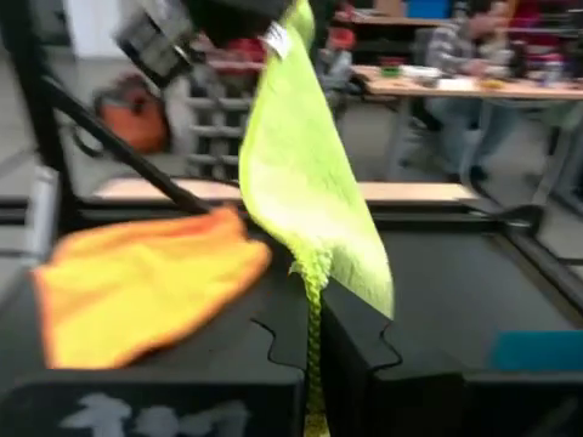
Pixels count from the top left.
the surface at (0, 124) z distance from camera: 11 ft
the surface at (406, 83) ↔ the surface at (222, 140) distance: 3 ft
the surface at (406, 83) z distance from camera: 7 ft
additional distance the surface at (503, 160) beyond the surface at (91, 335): 9 ft
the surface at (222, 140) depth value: 7 ft
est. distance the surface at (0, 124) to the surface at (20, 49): 12 ft
